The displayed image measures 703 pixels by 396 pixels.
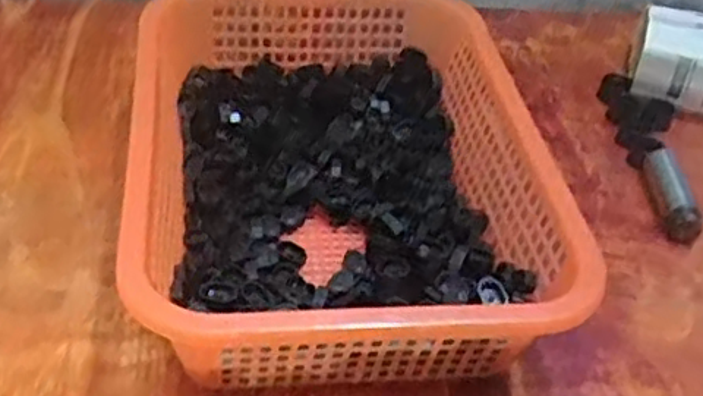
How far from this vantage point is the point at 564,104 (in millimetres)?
691

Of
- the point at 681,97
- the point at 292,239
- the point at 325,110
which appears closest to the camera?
the point at 292,239

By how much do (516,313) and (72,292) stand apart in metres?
0.27

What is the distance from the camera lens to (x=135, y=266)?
1.366 ft

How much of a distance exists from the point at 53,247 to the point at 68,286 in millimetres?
36

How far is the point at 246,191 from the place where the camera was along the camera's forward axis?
57.1cm

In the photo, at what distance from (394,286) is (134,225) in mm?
160

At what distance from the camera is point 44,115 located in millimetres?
634

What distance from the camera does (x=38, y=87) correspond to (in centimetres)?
65.7

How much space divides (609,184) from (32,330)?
1.340 feet

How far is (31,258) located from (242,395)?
0.564 ft

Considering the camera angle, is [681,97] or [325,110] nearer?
[325,110]

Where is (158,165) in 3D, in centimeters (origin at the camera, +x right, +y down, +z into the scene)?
(-12.1, -2.1, 52.5)

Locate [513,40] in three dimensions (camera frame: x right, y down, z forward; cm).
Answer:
(14.8, -14.5, 77.7)

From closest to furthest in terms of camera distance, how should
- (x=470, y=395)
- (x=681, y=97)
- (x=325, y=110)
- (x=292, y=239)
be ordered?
(x=470, y=395) → (x=292, y=239) → (x=325, y=110) → (x=681, y=97)

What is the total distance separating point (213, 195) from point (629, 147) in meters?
0.32

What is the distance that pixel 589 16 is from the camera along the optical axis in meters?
0.78

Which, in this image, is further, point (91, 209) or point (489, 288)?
point (91, 209)

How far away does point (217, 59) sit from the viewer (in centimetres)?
64.5

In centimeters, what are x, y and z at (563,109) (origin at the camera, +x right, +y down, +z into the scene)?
(17.0, -7.2, 68.6)

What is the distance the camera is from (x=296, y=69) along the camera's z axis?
0.67 meters

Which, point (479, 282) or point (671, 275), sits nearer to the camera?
point (479, 282)

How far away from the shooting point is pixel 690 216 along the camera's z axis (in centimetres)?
59.6
